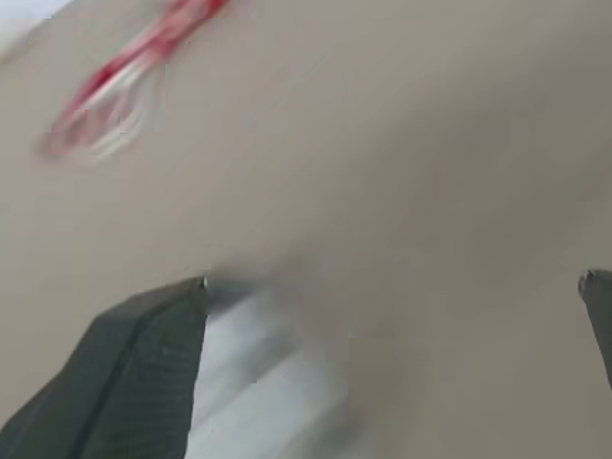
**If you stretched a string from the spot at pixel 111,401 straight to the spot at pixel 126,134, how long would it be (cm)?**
around 39.3 cm

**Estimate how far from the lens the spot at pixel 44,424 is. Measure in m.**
around 0.061 m

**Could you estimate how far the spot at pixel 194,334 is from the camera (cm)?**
around 9.5 cm

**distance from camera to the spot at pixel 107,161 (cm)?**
around 41.9 cm

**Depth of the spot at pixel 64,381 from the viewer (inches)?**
around 2.6 in

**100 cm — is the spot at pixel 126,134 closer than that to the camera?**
yes

